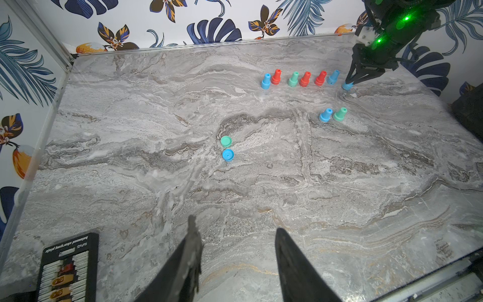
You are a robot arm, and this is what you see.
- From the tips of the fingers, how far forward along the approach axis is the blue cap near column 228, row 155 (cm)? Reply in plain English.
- Along the tool axis, the blue cap near column 228, row 155 sits beyond the tool tip by 26.6 centimetres.
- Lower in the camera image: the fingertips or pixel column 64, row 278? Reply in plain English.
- In the camera image, pixel column 64, row 278 appears lower than the fingertips.
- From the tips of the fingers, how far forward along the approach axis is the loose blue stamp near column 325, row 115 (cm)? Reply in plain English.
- Along the tool axis, the loose blue stamp near column 325, row 115 sits beyond the tool tip by 36.3 centimetres.
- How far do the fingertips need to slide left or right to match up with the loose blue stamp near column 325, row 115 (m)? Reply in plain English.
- The side-to-side move that centers the gripper on the loose blue stamp near column 325, row 115 is 0.230 metres right.
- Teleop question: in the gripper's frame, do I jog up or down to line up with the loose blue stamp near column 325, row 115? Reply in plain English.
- For pointing at the loose blue stamp near column 325, row 115, the required vertical shift in the end effector's frame is down.
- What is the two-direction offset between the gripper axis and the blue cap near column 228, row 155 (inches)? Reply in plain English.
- The sideways and vertical offset from the gripper's axis to the blue cap near column 228, row 155 is 0.9 inches left and 4.3 inches down.
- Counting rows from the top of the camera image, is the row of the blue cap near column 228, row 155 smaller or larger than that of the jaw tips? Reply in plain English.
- The row number is smaller for the blue cap near column 228, row 155.
